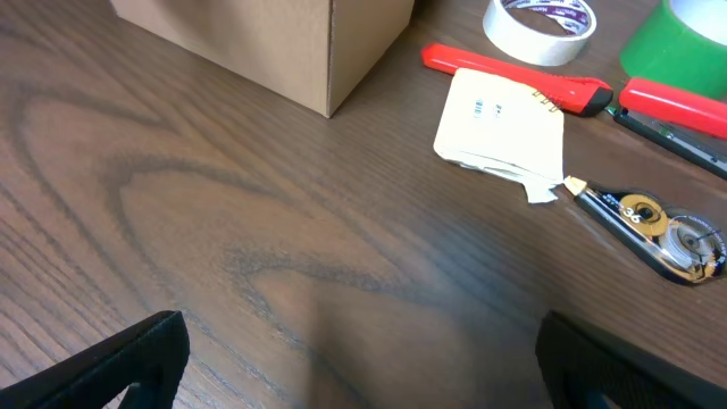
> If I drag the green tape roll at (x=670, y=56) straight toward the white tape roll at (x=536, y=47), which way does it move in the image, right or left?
left
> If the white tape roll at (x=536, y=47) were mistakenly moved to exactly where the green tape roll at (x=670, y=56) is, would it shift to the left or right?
right
